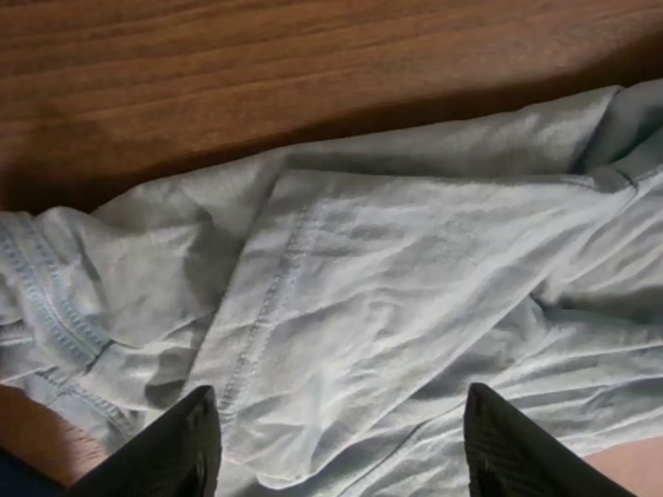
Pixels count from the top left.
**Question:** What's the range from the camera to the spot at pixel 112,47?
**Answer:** 14.2 cm

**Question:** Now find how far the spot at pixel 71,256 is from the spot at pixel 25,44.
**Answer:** 6.6 cm

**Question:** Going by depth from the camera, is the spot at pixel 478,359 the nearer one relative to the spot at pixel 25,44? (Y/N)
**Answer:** N

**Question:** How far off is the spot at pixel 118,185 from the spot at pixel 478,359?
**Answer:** 16.6 cm

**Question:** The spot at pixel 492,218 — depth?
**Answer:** 15.9 cm

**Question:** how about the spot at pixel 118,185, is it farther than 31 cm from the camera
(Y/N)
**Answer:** N

